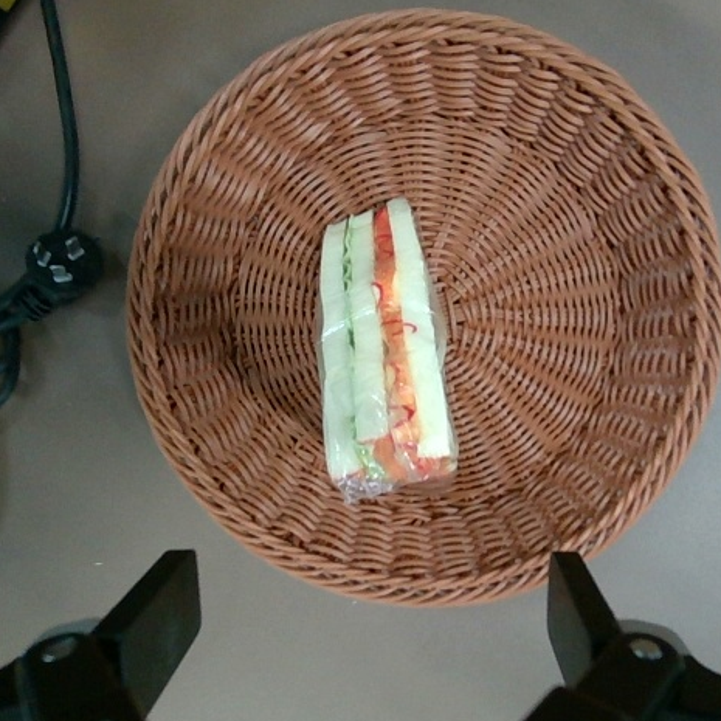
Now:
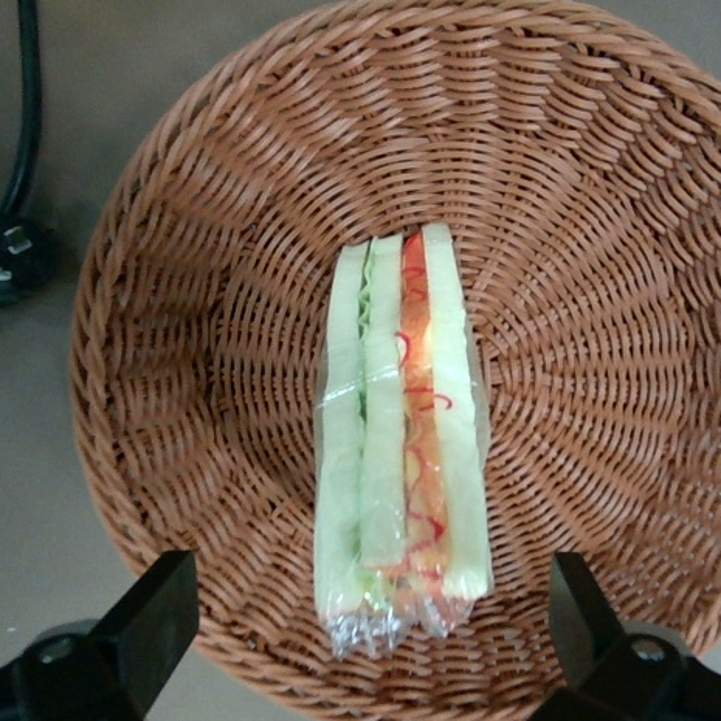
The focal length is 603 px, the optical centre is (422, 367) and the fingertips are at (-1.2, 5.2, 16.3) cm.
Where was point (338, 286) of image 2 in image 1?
[326, 254]
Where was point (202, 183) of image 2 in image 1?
[212, 187]
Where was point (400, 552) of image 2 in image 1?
[383, 427]
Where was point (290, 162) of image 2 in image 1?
[279, 163]
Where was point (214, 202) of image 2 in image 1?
[223, 201]
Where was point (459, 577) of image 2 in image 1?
[428, 443]
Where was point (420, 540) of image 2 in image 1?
[398, 420]
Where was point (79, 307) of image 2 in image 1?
[131, 293]
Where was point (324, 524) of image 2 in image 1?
[329, 418]
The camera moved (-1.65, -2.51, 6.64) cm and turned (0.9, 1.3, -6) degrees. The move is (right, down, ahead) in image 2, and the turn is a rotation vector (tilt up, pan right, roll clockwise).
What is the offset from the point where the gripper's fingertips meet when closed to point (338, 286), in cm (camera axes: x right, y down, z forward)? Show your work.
In image 1: (326, 254)
Lens distortion: small
With the camera's turn undone = (326, 254) rotated by (-0.9, -1.3, 6) degrees = (324, 253)
Parallax in y = 253 - 286 = -33 px
Pixels from centre = 253 - 367 = -114 px
Depth = (focal length * move down - pixels from centre * move ahead) / parallax = (603 * (-2.51) - (-114) * 6.64) / (-33) = (-1513.53 - (-756.96)) / (-33) = -756.57 / (-33) = 22.9 cm
Right of the camera = (x - centre x) * depth / focal length = (338 - 422) * 22.9 / 603 = -3.2 cm
Down from the camera = (y - centre y) * depth / focal length = (286 - 367) * 22.9 / 603 = -3.1 cm
Offset = (right, down, depth) - fingertips = (-3.2, -3.1, 22.9) - (-1.2, 5.2, 16.3) = (-2.0, -8.3, 6.6) cm
Would the fingertips close on that exact spot? no
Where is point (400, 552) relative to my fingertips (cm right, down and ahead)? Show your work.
In image 1: (383, 427)
Lens distortion: small
With the camera's turn undone = (383, 427) rotated by (-0.9, -1.3, 6) degrees = (363, 432)
Parallax in y = 432 - 552 = -120 px
Pixels from centre = 432 - 367 = 65 px
Depth = (focal length * move down - pixels from centre * move ahead) / parallax = (603 * (-2.51) - 65 * 6.64) / (-120) = (-1513.53 - 431.6) / (-120) = -1945.13 / (-120) = 16.2 cm
Right of the camera = (x - centre x) * depth / focal length = (400 - 422) * 16.2 / 603 = -0.6 cm
Down from the camera = (y - centre y) * depth / focal length = (552 - 367) * 16.2 / 603 = 5.0 cm
Offset = (right, down, depth) - fingertips = (-0.6, 5.0, 16.2) - (-1.2, 5.2, 16.3) = (0.6, -0.2, -0.1) cm
Would the fingertips close on that exact spot? yes
